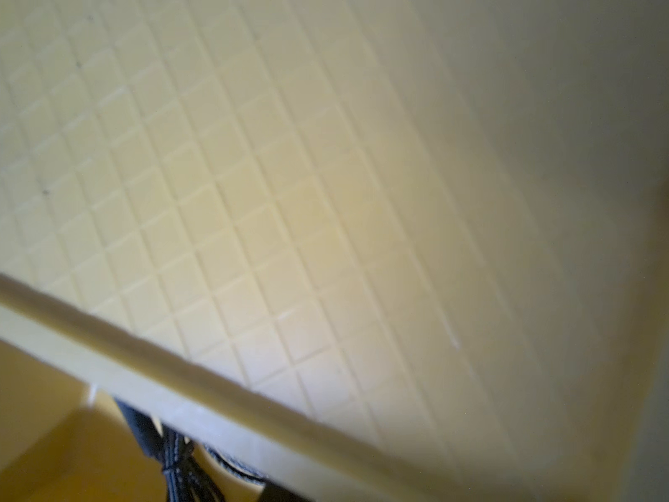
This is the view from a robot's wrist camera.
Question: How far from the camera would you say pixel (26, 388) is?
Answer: approx. 0.114 meters

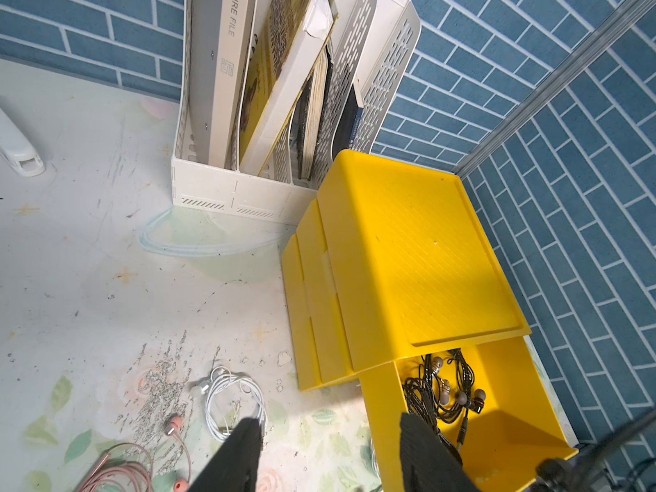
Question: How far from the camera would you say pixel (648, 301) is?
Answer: approx. 0.529 meters

